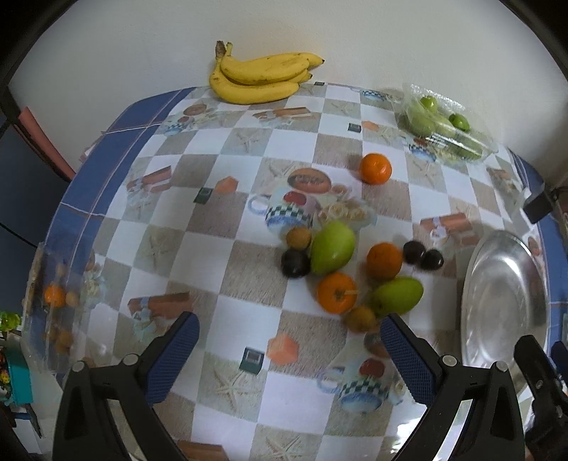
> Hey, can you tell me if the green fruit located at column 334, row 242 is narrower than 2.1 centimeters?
no
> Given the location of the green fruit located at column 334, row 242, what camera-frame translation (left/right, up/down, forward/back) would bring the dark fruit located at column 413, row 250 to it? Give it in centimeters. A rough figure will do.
left 9, up 1, back 1
